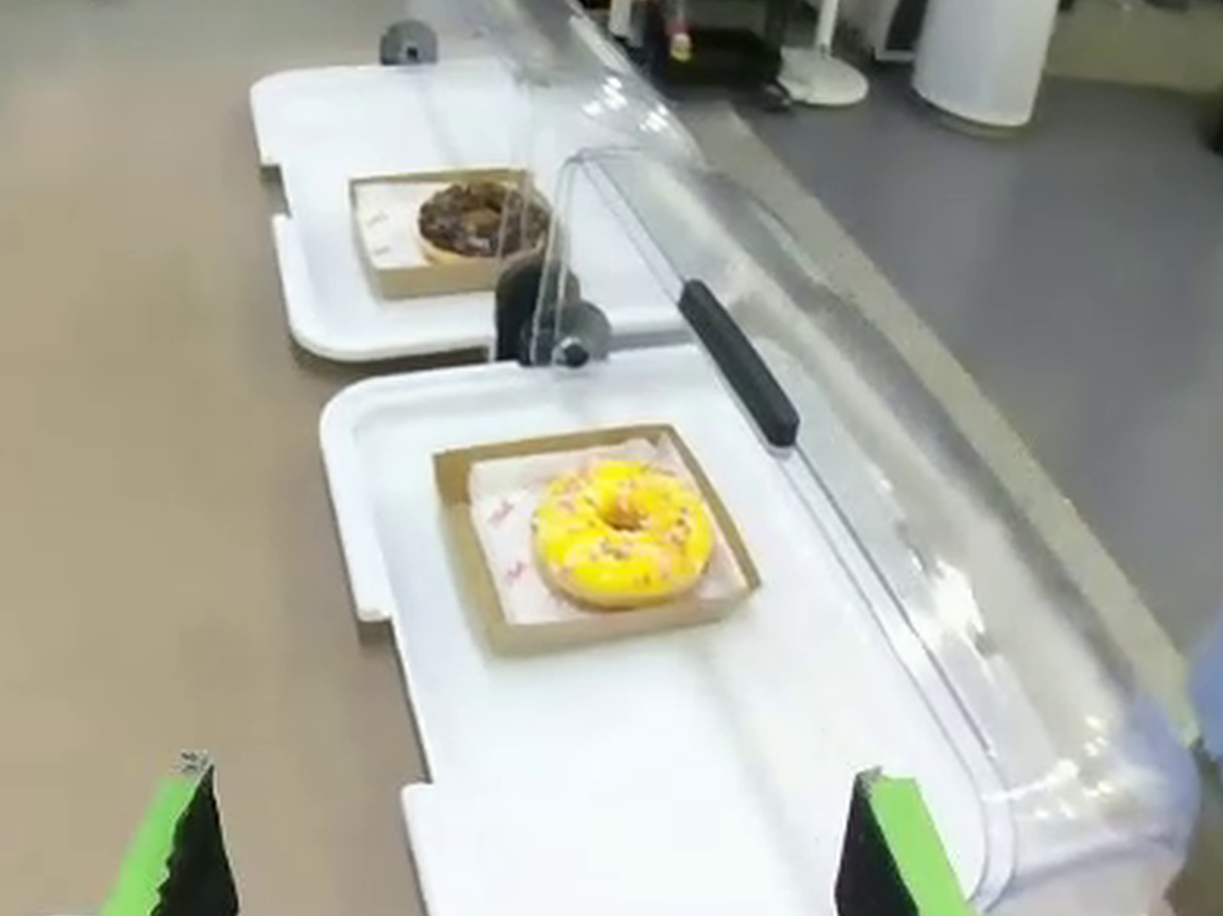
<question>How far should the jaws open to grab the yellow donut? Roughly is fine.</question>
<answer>9 centimetres</answer>
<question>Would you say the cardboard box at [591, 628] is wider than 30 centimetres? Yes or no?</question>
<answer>no</answer>
